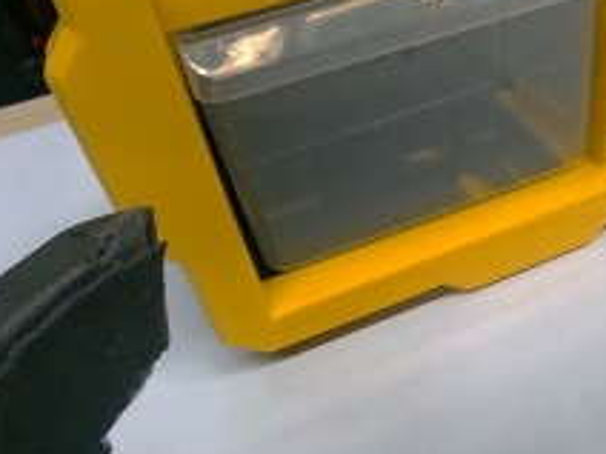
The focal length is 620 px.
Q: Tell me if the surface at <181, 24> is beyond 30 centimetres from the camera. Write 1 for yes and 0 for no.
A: 0
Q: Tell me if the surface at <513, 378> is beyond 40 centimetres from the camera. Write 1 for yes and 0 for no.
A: 0
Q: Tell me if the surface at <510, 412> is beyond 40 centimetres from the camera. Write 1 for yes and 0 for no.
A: 0
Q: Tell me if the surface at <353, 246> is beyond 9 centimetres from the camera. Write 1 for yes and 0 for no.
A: 1
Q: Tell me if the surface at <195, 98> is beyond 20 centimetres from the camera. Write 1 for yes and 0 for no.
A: 0
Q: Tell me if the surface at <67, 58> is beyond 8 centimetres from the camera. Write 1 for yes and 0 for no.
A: 1
